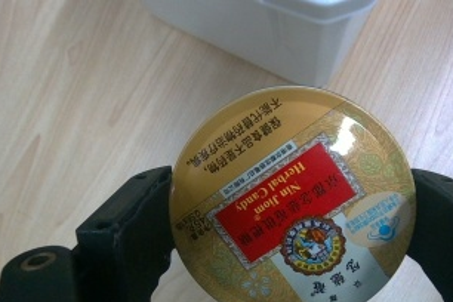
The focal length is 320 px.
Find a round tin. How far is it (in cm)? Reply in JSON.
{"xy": [292, 199], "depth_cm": 8.6}
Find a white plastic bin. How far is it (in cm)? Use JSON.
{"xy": [292, 36], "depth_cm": 16.0}
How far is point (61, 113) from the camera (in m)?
0.261
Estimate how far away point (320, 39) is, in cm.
15.2
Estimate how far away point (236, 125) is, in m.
0.085
